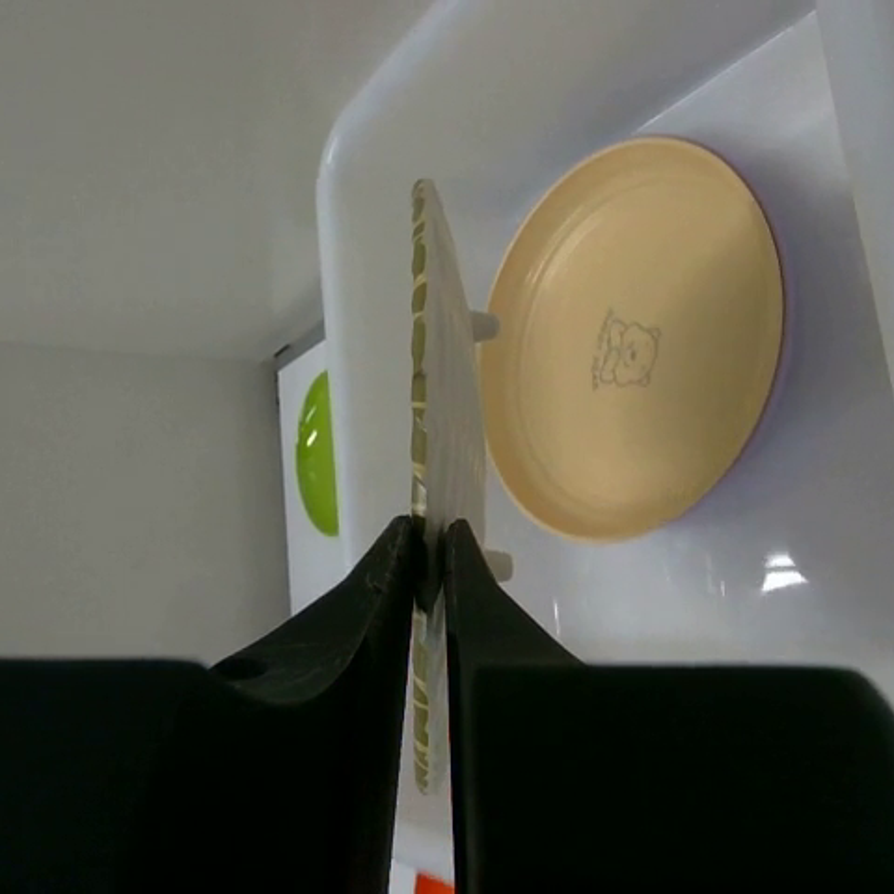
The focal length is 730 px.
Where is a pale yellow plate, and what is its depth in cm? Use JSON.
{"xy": [626, 373], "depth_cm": 37.6}
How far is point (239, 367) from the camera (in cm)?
84.4
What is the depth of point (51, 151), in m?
0.424
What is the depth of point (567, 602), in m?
0.425
